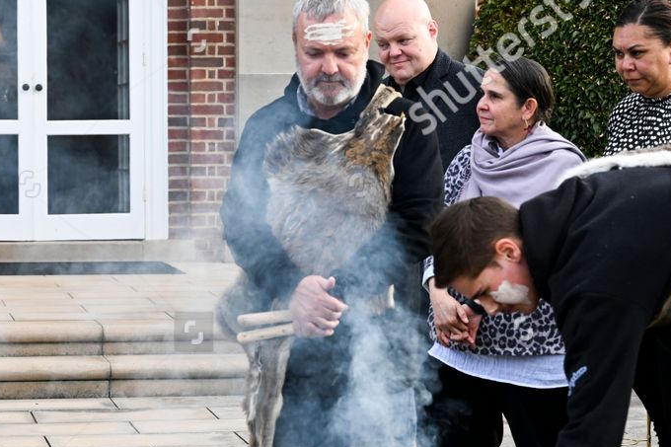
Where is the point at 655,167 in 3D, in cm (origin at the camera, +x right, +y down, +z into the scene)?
(72, -12, 386)

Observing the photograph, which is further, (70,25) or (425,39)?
(70,25)

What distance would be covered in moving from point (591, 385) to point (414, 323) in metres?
1.78

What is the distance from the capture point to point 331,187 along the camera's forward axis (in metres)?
4.60

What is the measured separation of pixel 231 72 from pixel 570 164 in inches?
322

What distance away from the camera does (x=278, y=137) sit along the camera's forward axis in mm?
4561

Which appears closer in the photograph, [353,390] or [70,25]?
[353,390]

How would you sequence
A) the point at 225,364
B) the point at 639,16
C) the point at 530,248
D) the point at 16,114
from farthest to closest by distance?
the point at 16,114
the point at 225,364
the point at 639,16
the point at 530,248

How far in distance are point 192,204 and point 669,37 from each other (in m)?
8.44

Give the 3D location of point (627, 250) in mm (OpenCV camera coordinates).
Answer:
(616, 58, 3617)

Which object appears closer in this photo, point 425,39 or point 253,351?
point 253,351

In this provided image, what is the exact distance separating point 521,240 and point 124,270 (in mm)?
9584

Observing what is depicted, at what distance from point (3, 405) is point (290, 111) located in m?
4.88

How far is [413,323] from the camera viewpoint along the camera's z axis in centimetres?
526

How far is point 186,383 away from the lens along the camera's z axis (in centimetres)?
956

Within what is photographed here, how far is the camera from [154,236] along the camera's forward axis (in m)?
13.7

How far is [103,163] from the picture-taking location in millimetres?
13890

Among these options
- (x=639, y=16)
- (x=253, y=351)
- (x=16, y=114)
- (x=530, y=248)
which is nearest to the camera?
(x=530, y=248)

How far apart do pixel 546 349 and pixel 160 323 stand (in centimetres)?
491

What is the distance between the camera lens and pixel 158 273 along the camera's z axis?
1277 centimetres

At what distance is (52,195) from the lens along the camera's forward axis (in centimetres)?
1376

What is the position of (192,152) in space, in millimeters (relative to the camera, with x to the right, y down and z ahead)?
(-1155, -577, 13583)

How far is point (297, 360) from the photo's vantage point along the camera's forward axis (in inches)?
181
